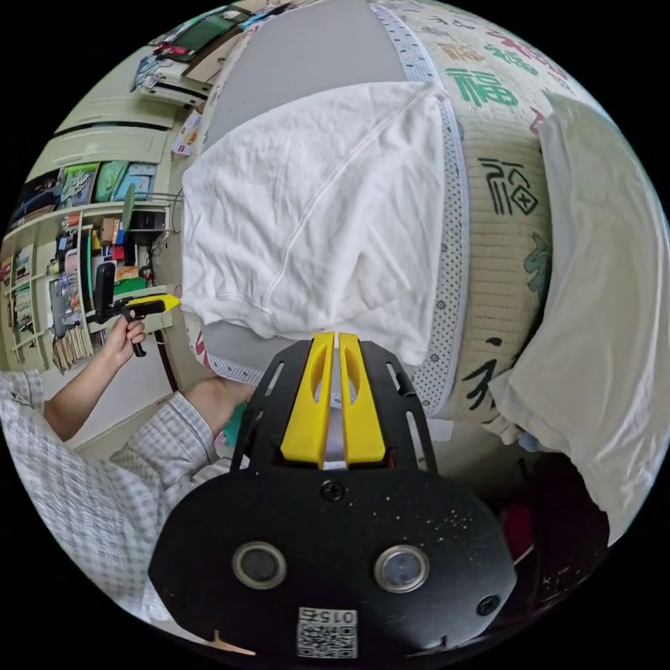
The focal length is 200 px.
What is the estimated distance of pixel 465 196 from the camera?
172 mm

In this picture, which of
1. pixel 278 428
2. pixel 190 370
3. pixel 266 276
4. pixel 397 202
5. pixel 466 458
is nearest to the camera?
pixel 278 428

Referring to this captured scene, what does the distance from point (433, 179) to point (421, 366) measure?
24.2cm

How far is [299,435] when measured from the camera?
2.55 inches

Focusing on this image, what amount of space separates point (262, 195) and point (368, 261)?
0.205m

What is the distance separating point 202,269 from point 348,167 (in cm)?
33.7

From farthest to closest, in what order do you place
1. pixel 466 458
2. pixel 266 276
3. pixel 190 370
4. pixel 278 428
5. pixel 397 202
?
pixel 190 370 → pixel 466 458 → pixel 266 276 → pixel 397 202 → pixel 278 428

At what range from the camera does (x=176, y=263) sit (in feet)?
4.690

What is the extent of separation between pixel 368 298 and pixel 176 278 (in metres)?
2.114

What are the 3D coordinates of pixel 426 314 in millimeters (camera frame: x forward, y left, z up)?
(222, -107, 32)

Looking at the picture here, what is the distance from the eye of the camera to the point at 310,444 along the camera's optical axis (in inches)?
2.44

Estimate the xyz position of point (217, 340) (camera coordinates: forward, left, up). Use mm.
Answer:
(404, 276, 2)

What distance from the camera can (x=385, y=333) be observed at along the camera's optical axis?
0.832 ft

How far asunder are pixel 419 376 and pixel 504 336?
133 mm

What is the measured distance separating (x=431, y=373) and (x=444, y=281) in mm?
124

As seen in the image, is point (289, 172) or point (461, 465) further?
point (461, 465)

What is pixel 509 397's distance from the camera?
18.7cm

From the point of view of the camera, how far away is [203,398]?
0.427 metres

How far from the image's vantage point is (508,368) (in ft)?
0.690

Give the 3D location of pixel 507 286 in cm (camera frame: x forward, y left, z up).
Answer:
(18.8, -21.5, 6.9)

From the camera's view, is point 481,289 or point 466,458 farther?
point 466,458

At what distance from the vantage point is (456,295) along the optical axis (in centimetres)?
21.8

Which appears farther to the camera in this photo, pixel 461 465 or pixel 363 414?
pixel 461 465
